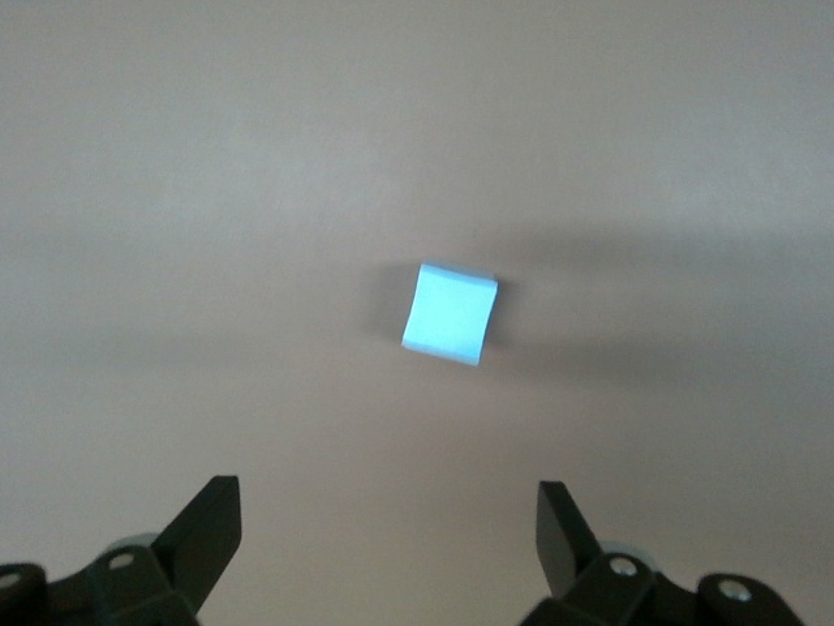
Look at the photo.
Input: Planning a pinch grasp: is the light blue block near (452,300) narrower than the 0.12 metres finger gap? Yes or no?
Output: yes
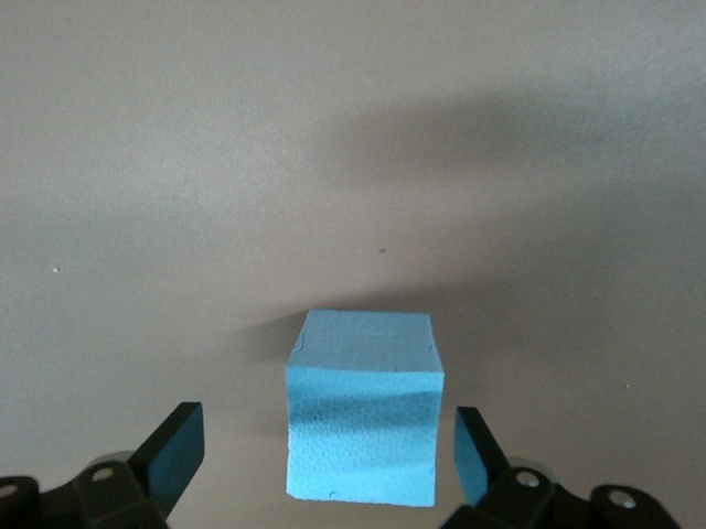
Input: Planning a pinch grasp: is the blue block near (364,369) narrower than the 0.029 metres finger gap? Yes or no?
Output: no
